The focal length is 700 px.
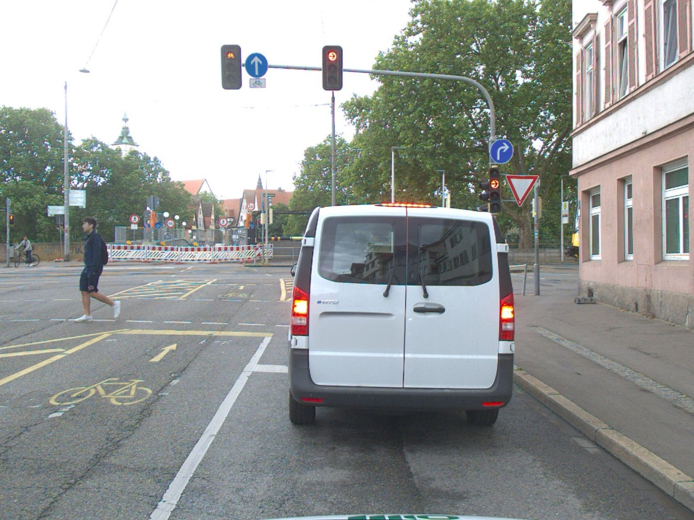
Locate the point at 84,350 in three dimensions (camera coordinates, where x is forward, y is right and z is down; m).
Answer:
(10.11, -3.74, 1.23)

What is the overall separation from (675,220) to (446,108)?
28969 mm

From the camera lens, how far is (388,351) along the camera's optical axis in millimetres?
5456

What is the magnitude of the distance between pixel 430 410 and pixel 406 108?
37.7 metres

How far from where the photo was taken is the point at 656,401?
6.91m

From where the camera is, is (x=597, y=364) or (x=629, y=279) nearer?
(x=597, y=364)

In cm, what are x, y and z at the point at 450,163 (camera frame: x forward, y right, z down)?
(4246, 629, -562)

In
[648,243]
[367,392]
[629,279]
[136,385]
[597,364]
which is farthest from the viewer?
[629,279]

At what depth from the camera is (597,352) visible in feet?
33.6

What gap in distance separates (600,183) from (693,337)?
696cm

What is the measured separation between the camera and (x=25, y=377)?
26.7 feet

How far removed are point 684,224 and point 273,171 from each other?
97.5ft

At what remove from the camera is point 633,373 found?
8550 millimetres

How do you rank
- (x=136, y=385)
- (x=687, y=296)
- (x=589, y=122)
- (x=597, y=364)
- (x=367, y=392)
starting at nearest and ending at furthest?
(x=367, y=392) < (x=136, y=385) < (x=597, y=364) < (x=687, y=296) < (x=589, y=122)

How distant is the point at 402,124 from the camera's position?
42142 millimetres

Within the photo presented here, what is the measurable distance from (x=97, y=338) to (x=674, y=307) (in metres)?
10.2

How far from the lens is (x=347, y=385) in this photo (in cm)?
543

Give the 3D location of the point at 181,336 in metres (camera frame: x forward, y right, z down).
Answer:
(11.59, -2.71, 1.20)

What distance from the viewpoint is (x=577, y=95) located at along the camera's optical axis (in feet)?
63.3

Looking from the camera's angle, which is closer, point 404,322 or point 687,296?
point 404,322

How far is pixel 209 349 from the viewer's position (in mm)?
10258

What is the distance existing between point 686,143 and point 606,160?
4.33m
